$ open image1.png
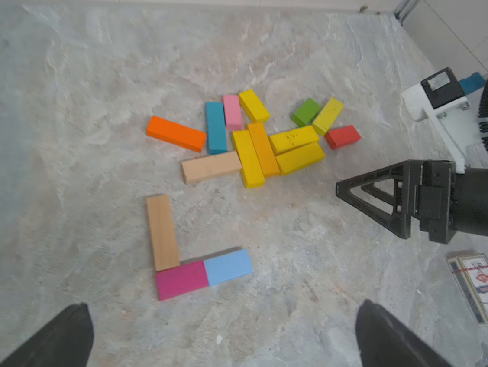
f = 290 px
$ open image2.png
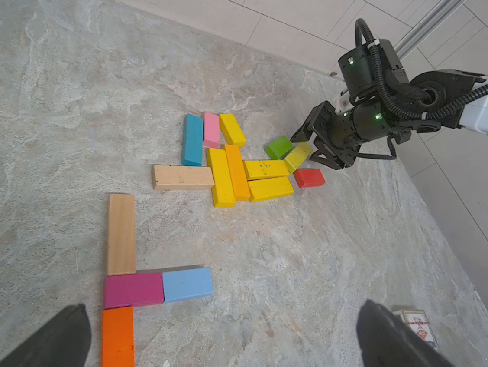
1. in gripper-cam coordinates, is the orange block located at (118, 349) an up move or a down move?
down
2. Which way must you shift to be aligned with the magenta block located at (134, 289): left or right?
left
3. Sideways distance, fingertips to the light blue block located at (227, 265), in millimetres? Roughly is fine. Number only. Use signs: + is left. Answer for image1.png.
-4
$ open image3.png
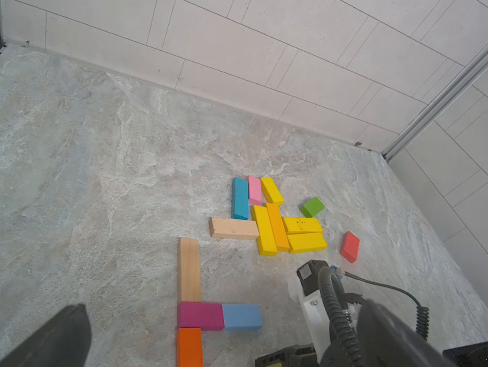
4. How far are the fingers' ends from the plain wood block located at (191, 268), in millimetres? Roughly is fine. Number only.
330
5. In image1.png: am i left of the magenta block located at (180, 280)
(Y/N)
N
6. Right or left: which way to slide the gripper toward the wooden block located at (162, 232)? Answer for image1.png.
left
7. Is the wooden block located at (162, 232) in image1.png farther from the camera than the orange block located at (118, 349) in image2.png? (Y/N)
Y
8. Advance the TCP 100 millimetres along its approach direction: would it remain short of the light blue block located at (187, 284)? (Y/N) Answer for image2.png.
Y
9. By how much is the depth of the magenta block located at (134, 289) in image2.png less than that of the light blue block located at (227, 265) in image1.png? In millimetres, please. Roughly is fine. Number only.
60
